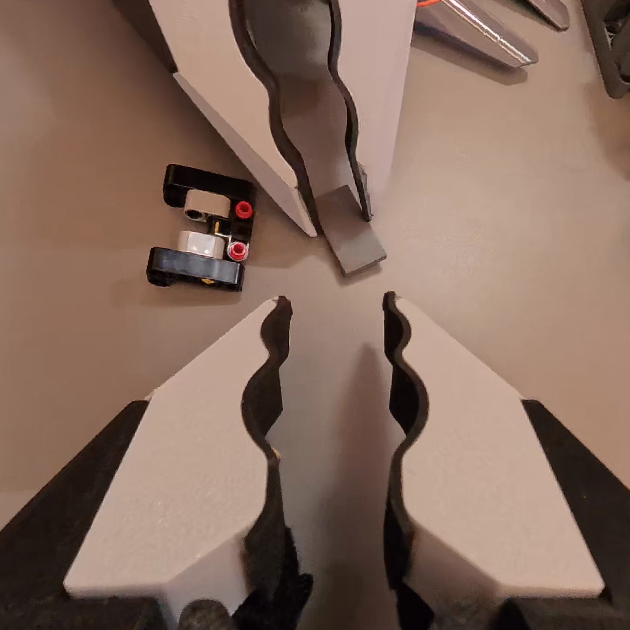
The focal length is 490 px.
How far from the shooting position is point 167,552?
65 mm

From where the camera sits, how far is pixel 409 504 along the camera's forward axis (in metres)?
0.07

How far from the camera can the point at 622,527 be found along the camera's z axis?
6.6 centimetres

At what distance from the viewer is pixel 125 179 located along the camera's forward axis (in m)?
0.19

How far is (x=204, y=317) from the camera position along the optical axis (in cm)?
17.2

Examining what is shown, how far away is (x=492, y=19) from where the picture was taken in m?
0.20

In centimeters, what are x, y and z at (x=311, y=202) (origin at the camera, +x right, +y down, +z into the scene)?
(-0.1, -3.6, 16.6)

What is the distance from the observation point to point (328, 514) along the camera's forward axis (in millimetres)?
149

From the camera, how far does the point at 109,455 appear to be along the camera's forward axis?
3.19 inches

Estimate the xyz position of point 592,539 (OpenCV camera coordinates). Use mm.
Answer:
(39, 32, 65)

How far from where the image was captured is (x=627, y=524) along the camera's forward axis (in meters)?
0.07
